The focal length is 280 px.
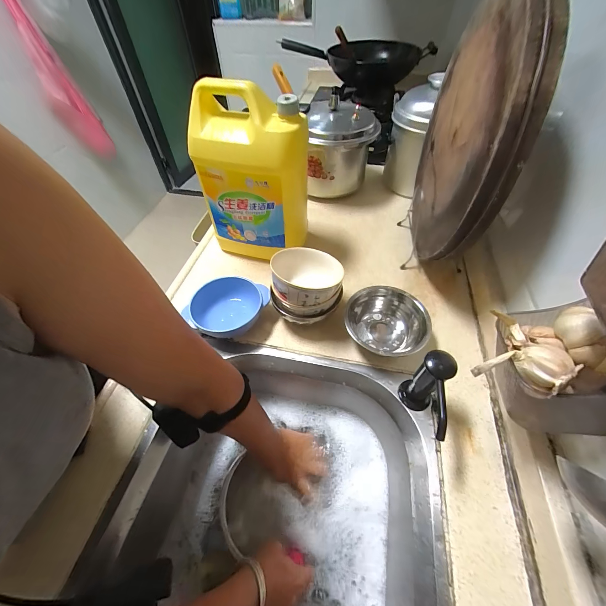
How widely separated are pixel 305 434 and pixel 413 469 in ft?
0.66

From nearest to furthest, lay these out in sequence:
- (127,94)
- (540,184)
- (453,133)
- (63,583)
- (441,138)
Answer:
(63,583), (453,133), (441,138), (540,184), (127,94)

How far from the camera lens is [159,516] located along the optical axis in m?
0.42

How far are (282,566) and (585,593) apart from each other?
1.039 ft

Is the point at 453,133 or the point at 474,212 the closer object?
the point at 474,212

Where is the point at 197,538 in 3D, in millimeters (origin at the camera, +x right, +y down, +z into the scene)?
(-160, 357, 421)

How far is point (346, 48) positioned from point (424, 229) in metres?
1.24

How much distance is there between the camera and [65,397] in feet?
0.68

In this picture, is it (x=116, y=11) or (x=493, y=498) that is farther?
(x=116, y=11)

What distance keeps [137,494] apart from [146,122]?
2.42 metres

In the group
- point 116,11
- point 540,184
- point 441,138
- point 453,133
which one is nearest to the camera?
point 453,133

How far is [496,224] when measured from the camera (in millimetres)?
650

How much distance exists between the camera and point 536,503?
0.31 meters

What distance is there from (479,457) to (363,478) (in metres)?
0.18

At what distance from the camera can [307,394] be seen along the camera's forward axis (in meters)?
0.54

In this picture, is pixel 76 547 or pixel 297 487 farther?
pixel 297 487

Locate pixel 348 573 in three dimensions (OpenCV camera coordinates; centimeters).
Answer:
(6.4, 38.3, 39.3)

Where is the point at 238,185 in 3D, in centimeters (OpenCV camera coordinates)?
(-10.9, -19.9, 47.1)

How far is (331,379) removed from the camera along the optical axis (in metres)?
0.45

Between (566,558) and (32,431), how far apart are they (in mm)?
468

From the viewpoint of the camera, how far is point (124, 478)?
14.23 inches

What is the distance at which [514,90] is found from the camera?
0.28 metres

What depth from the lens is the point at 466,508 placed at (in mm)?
330
